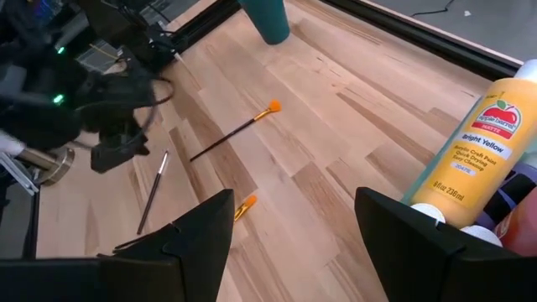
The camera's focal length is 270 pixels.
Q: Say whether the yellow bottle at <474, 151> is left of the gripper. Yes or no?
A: No.
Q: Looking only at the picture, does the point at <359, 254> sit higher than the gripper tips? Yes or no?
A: No.
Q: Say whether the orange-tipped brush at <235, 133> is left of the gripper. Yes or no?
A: Yes.
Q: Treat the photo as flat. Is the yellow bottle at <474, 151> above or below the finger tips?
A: Above.
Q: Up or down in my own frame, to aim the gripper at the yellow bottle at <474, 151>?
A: down
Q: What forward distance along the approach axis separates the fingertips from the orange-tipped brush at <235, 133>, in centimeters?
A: 34.2
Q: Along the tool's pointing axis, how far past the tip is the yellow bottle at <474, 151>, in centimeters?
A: 11.4
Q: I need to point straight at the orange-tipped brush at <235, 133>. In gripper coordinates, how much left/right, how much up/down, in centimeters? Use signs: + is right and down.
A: -7.6, 7.9
